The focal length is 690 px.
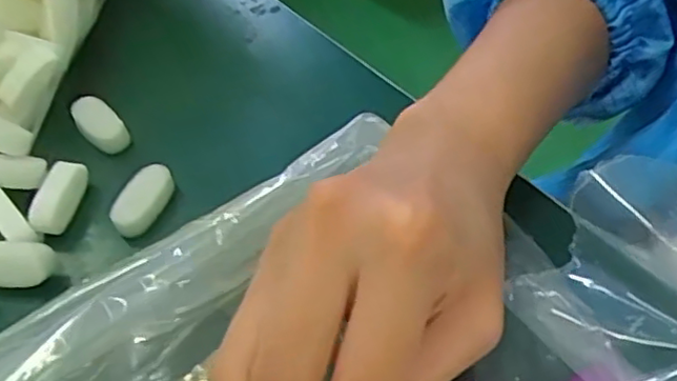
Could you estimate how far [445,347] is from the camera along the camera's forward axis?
19.4 centimetres

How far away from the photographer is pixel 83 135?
0.327m

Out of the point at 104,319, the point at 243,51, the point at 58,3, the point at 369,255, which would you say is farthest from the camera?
the point at 243,51

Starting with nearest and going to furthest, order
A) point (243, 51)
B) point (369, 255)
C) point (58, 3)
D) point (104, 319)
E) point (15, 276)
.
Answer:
point (369, 255) → point (104, 319) → point (15, 276) → point (58, 3) → point (243, 51)

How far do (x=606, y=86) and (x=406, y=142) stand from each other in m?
0.141

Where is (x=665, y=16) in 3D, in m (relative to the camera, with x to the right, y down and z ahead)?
(0.142, -0.076, 0.300)

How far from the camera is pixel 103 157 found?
1.059 ft

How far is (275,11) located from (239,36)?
3.2 centimetres

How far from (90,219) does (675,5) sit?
0.271 m

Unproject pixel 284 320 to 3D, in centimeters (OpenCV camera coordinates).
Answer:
(-1.4, 3.4, 18.1)

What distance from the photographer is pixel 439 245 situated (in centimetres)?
17.9

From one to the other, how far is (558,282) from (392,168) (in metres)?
0.078

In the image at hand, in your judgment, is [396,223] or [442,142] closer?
[396,223]

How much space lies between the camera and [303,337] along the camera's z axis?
0.177m

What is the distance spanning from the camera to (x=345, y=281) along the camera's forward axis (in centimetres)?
17.9

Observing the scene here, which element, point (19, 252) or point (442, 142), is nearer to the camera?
point (442, 142)

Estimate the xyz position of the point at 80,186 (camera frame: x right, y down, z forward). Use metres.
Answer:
(-0.114, -0.002, 0.305)

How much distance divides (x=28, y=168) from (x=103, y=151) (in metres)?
0.034

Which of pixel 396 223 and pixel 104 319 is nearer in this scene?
pixel 396 223

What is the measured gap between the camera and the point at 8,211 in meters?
0.289

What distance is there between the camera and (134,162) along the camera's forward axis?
0.327 metres

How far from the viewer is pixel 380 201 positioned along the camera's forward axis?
183 mm

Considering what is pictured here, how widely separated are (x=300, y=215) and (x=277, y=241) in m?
0.011
